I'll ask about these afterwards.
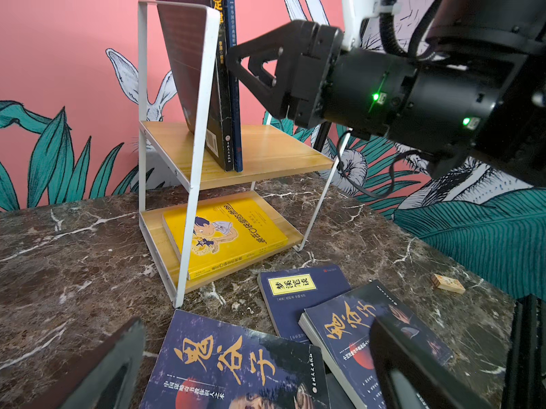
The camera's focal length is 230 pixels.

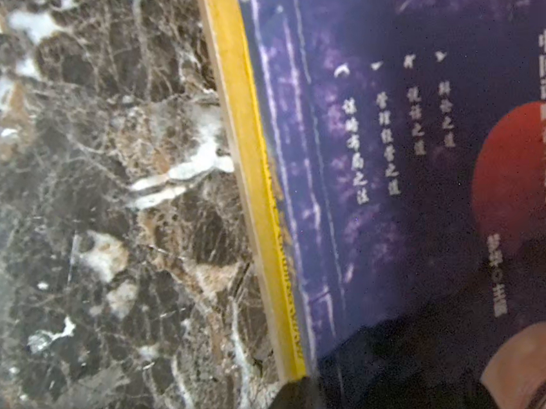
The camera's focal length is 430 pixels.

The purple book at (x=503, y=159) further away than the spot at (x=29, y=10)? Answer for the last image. nope
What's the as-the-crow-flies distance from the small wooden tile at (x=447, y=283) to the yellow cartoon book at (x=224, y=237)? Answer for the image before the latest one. around 0.528 metres
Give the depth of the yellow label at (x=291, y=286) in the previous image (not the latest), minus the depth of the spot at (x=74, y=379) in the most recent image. 0.272 metres
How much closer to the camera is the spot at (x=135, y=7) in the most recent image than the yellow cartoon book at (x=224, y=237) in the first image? 0.282 metres
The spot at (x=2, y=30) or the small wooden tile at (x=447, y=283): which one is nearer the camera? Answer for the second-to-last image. the spot at (x=2, y=30)
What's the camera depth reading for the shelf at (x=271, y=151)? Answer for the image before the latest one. around 0.395 metres
